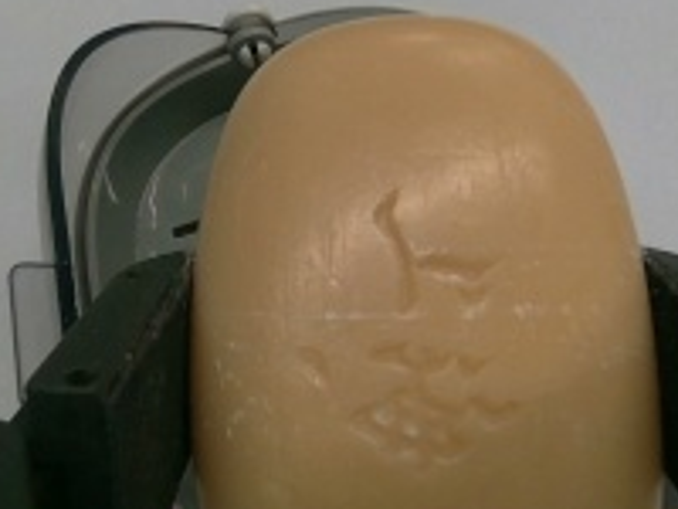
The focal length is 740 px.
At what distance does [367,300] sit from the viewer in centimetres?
8.0

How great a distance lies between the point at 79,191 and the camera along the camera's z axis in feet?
0.45

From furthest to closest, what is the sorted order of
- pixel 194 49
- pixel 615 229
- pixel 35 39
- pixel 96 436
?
pixel 35 39, pixel 194 49, pixel 615 229, pixel 96 436

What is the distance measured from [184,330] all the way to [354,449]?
2.6cm

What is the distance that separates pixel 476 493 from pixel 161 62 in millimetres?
104

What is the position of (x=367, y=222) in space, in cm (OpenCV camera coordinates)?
(0.3, -0.4, 8.3)

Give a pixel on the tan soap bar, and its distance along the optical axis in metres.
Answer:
(425, 364), 0.078 metres

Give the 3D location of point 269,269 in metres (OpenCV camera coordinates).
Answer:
(-0.008, 0.002, 0.083)

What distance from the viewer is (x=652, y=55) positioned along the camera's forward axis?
0.662ft

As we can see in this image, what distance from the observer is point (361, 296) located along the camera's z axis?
81 mm

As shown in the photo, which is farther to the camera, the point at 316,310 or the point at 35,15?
the point at 35,15

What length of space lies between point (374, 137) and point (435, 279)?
19mm

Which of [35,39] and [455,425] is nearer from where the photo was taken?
[455,425]

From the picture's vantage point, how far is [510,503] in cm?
7.6

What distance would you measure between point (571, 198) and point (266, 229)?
0.04 metres

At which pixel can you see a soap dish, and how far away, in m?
(110,161), 0.140 m

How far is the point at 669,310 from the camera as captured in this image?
87 millimetres

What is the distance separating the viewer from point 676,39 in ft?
0.67

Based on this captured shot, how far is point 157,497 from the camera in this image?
0.08 m
